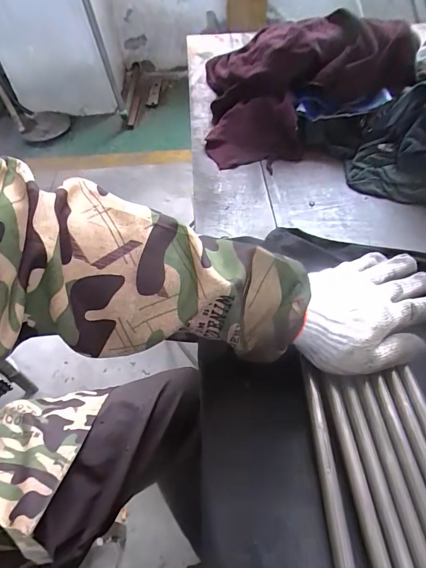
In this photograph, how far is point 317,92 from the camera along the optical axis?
54.8 centimetres

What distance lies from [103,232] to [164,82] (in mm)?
2202

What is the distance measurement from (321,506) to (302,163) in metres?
0.46

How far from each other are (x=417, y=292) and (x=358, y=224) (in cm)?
13.1

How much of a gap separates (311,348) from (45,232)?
0.742 feet

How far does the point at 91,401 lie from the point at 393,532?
382mm

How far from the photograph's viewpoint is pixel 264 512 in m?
0.27

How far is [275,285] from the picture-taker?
0.27 meters

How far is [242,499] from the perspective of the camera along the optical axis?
27.3cm

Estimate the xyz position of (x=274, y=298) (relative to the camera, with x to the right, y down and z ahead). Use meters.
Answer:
(0.048, 0.012, 0.273)

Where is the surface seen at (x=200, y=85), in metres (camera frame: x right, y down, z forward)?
(-0.025, -0.392, 0.701)

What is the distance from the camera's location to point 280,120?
21.76 inches

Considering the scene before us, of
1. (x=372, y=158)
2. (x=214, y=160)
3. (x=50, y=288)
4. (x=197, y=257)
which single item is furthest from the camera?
(x=214, y=160)

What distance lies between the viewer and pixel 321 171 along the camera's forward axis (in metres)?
0.54

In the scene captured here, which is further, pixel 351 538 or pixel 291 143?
pixel 291 143

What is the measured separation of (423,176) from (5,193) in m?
0.50

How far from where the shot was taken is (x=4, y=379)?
2.954 ft

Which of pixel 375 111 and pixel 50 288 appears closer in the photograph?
pixel 50 288

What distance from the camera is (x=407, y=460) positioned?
0.915 ft

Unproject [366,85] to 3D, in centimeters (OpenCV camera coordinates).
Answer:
(23.8, -30.8, 54.7)

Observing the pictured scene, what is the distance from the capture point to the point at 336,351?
299 mm

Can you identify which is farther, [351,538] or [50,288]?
[351,538]

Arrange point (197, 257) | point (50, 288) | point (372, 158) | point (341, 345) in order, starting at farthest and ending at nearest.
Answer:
point (372, 158)
point (341, 345)
point (197, 257)
point (50, 288)
